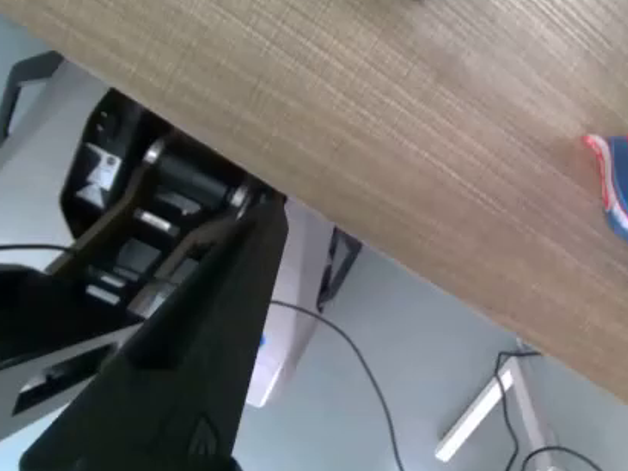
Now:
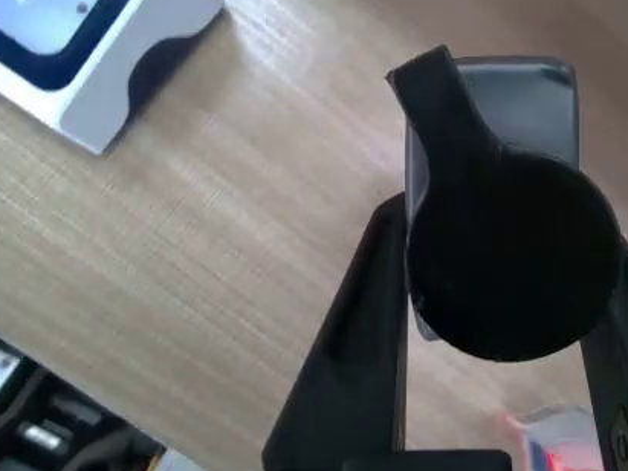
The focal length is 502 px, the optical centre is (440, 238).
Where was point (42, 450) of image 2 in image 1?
[158, 232]
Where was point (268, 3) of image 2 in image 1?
out of view
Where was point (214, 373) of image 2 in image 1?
[283, 96]
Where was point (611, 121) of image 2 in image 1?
out of view
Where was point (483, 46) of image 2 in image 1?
out of view
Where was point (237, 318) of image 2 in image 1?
[298, 35]
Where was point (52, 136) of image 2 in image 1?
out of view
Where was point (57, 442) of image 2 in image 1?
[169, 225]
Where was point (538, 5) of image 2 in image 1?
out of view
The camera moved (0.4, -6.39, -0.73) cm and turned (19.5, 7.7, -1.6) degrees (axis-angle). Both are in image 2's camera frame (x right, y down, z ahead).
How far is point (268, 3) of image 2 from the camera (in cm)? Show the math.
In image 1: out of view, so can't triangulate
Estimated depth ≈ 29.2 cm
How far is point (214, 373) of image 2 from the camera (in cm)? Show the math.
In image 1: (283, 96)
Lens distortion: small
With the camera's turn undone = (283, 96) rotated by (-19.5, -7.7, 1.6) degrees = (214, 263)
Parallax in y = 263 - 373 = -110 px
Pixels from centre = 263 - 238 = 25 px
Depth = (focal length × move down - pixels from centre × move ahead) / parallax = (502 × (-6.39) - 25 × (-0.73)) / (-110) = (-3207.78 - (-18.25)) / (-110) = -3189.53 / (-110) = 29.0 cm
